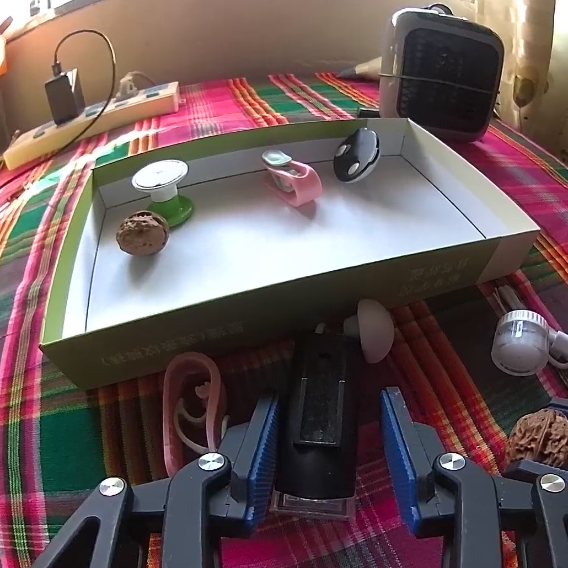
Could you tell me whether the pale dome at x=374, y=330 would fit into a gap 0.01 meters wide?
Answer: nope
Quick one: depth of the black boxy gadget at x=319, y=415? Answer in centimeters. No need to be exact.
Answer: 10 centimeters
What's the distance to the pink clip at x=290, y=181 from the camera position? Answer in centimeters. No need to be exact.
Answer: 19 centimeters
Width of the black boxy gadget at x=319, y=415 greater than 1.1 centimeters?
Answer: yep
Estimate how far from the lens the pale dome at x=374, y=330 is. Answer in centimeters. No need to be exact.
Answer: 13 centimeters
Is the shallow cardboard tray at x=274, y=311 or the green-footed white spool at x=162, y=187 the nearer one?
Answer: the shallow cardboard tray
